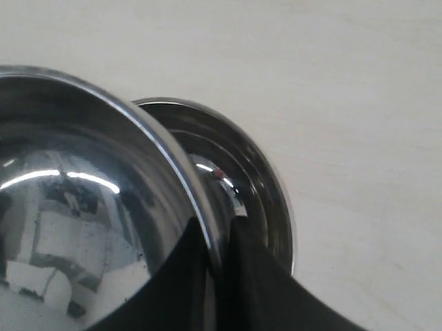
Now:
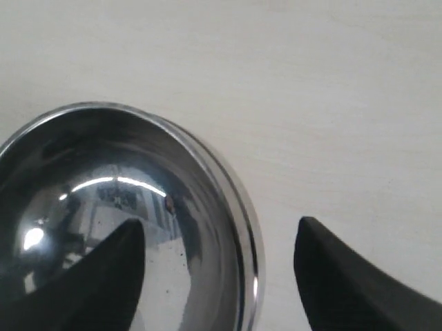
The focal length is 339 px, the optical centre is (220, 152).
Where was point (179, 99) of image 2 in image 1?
[201, 95]
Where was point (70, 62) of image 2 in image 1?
[96, 57]
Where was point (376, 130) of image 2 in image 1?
[389, 127]
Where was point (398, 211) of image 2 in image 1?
[409, 204]
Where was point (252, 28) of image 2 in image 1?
[272, 28]
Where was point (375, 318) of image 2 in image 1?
on the gripper
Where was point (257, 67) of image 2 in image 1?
[277, 65]
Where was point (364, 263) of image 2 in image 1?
on the gripper
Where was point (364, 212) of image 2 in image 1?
[376, 204]
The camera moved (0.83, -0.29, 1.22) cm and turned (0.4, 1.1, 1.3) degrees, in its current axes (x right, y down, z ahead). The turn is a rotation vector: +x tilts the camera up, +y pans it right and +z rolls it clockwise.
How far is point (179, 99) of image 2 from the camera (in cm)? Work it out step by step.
Same point in image 1: (201, 95)
Lens distortion: small
With the camera's turn undone = (201, 95) rotated by (-0.4, -1.1, -1.3) degrees = (193, 98)
Parallax in x = 193 - 179 = 14 px
Pixels from centre = 193 - 220 = -27 px
Depth = (focal length * move right - pixels from centre * move ahead) / parallax = (339 * 0.83 - (-27) * 1.22) / 14 = (281.37 - (-32.94)) / 14 = 314.31 / 14 = 22.5 cm
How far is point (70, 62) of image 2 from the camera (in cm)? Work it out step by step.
Same point in image 1: (96, 57)
Lens distortion: small
With the camera's turn undone = (96, 57) rotated by (-0.4, -1.1, -1.3) degrees = (87, 62)
Parallax in x = 87 - 70 = 17 px
Pixels from centre = 87 - 220 = -133 px
Depth = (focal length * move right - pixels from centre * move ahead) / parallax = (339 * 0.83 - (-133) * 1.22) / 17 = (281.37 - (-162.26)) / 17 = 443.63 / 17 = 26.1 cm
